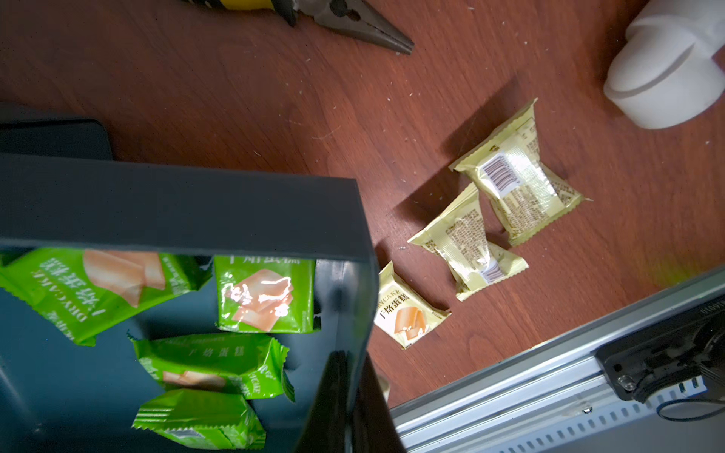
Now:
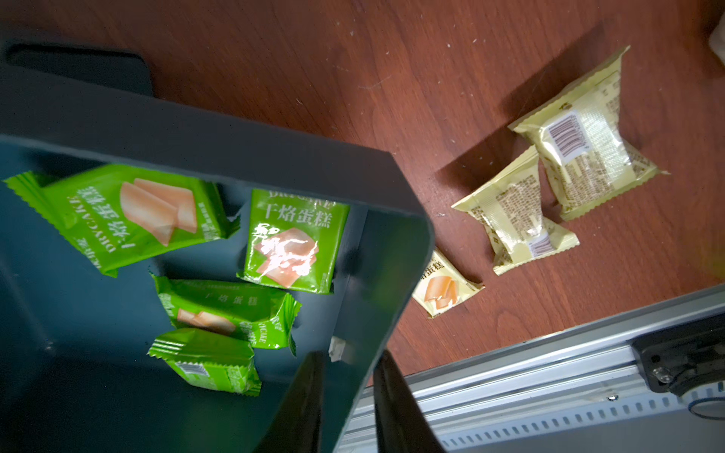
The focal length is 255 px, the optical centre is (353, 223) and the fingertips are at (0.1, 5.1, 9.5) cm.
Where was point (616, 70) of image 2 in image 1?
[530, 117]
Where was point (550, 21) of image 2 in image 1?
[472, 76]
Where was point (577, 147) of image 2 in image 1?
[510, 182]
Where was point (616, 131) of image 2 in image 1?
[539, 168]
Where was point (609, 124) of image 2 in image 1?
[532, 162]
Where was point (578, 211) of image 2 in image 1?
[522, 237]
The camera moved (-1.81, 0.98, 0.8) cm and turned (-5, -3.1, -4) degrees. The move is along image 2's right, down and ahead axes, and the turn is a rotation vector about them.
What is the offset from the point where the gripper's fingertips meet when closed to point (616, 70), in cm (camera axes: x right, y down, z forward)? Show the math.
In image 1: (530, 117)
Lens distortion: small
Without the rotation = (530, 117) rotated by (5, 3.1, 4) degrees = (568, 99)
Parallax in x = 568 - 616 = -48 px
Pixels from centre = 568 - 353 = 215 px
Depth = (focal length * move right - pixels from centre * move ahead) / parallax = (255 * (-1.81) - 215 * 0.8) / (-48) = (-461.55 - 172) / (-48) = -633.55 / (-48) = 13.2 cm
Right of the camera: about 13.7 cm
Down from the camera: about -7.5 cm
From the fingertips = (right, down, depth) - fingertips = (13.7, -7.5, 13.2) - (0.1, 5.1, 9.5) = (13.6, -12.6, 3.7) cm
If I closed now, would that point be between the fingertips? no
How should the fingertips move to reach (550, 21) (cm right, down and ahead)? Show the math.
In image 1: (472, 76)
Lens distortion: small
Without the rotation = (472, 76) rotated by (5, 3.1, 4) degrees = (508, 50)
Parallax in x = 508 - 550 = -42 px
Pixels from centre = 508 - 353 = 155 px
Depth = (focal length * move right - pixels from centre * move ahead) / parallax = (255 * (-1.81) - 155 * 0.8) / (-42) = (-461.55 - 124) / (-42) = -585.55 / (-42) = 13.9 cm
Right of the camera: about 10.8 cm
Down from the camera: about -10.3 cm
From the fingertips = (right, down, depth) - fingertips = (10.8, -10.3, 13.9) - (0.1, 5.1, 9.5) = (10.7, -15.4, 4.4) cm
If I closed now, would that point be between the fingertips? no
